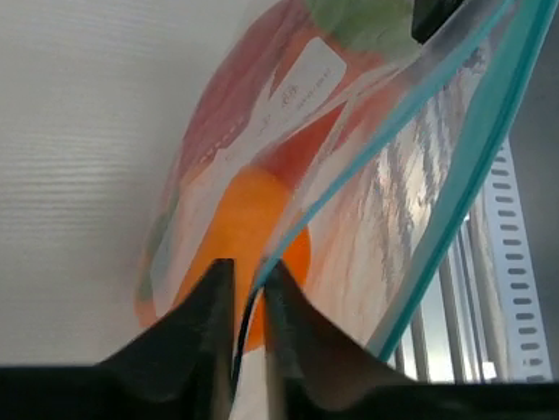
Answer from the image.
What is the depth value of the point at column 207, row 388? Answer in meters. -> 0.074 meters
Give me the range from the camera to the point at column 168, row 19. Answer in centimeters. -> 35.7 centimeters
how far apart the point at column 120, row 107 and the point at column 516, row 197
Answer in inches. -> 12.2 inches
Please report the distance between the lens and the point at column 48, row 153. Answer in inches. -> 11.9 inches
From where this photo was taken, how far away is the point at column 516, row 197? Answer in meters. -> 0.452 meters
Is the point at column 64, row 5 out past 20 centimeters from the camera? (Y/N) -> Y
